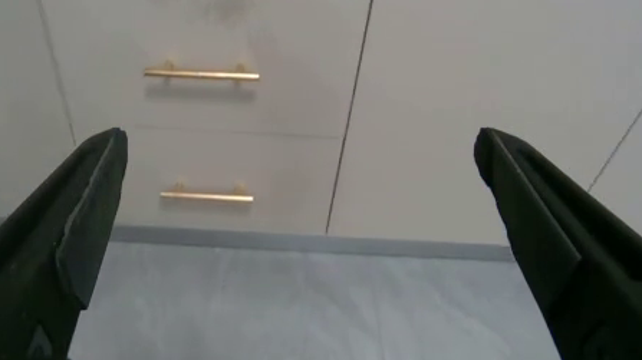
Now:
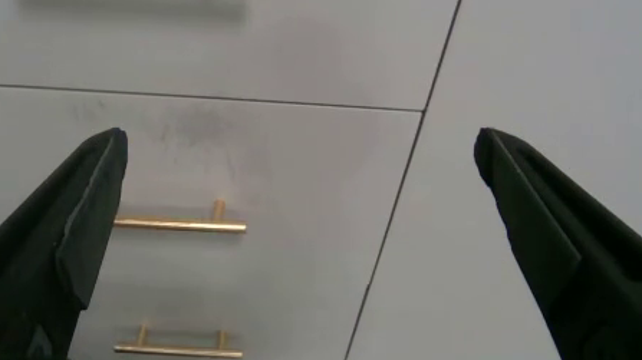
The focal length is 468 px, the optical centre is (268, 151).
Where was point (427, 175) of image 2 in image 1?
[376, 42]
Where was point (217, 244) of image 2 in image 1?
[237, 101]
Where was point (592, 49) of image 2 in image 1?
out of view
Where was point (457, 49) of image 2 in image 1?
out of view
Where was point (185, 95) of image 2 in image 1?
out of view
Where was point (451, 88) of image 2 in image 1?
out of view
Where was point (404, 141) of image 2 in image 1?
[358, 15]
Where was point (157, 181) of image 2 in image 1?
[199, 47]
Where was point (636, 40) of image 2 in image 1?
out of view
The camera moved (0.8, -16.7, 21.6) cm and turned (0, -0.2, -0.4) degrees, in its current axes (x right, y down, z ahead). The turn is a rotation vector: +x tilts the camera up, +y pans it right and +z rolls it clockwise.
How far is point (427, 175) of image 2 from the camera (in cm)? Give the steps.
Match in image 1: (376, 42)
Lens distortion: small
Corrected for the turn = (376, 42) rotated by (0, 0.2, 0.4) degrees = (378, 43)
Parallax in y = 43 - 175 = -132 px
Pixels from centre = 43 - 151 = -108 px
Depth = (focal length * move down - pixels from centre * move ahead) / parallax = (468 * (-16.7) - (-108) * 21.6) / (-132) = (-7815.6 - (-2332.8)) / (-132) = -5482.8 / (-132) = 41.5 cm
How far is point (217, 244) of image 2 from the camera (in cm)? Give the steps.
Match in image 1: (237, 101)
Lens distortion: small
Corrected for the turn = (237, 101) rotated by (0, 0.2, 0.4) degrees = (239, 101)
Parallax in y = 101 - 244 = -143 px
Pixels from centre = 101 - 151 = -50 px
Depth = (focal length * move down - pixels from centre * move ahead) / parallax = (468 * (-16.7) - (-50) * 21.6) / (-143) = (-7815.6 - (-1080)) / (-143) = -6735.6 / (-143) = 47.1 cm
